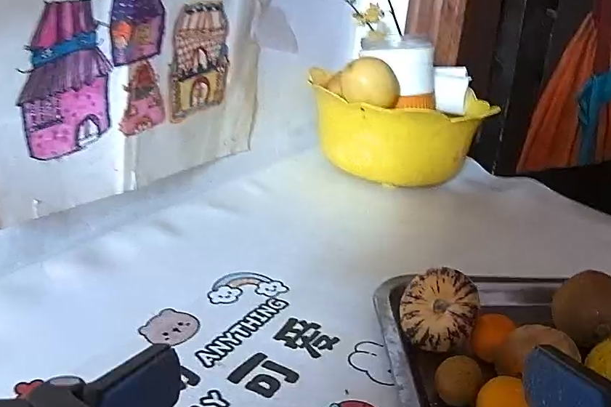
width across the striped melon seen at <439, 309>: 4.8 centimetres
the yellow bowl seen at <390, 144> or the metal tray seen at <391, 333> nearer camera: the metal tray
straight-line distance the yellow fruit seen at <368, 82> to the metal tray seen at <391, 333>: 26.5 centimetres
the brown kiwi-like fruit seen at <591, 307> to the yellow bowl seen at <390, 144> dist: 27.2 centimetres
